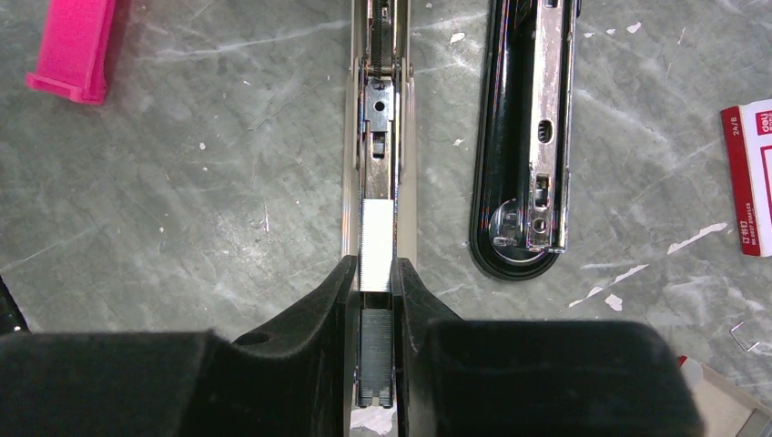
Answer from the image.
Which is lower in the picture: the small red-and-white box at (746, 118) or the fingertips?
The fingertips are lower in the picture.
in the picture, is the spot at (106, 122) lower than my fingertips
No.
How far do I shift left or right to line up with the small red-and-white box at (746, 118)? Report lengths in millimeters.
The lateral move that lines the hand up with the small red-and-white box is 161 mm to the right.
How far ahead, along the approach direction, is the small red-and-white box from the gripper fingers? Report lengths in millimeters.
The axial distance from the jaws to the small red-and-white box is 62 mm.
